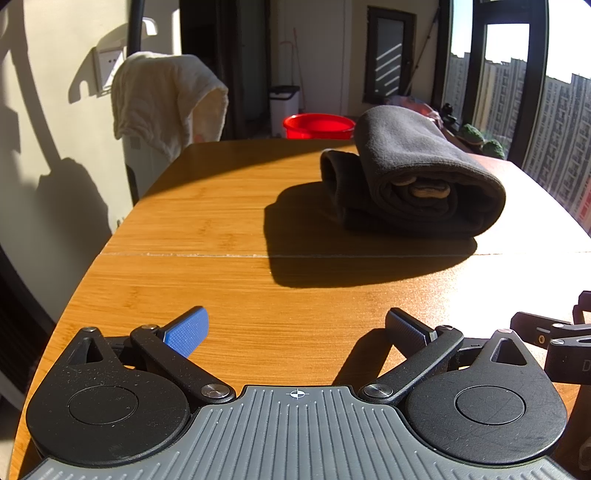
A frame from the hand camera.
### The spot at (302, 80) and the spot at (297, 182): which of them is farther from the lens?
spot at (302, 80)

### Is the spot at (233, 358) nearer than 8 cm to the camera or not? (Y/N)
N

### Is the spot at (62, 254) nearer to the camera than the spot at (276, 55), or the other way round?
spot at (62, 254)

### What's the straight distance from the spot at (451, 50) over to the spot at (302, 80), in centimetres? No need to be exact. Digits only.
142

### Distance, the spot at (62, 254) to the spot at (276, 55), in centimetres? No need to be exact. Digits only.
234

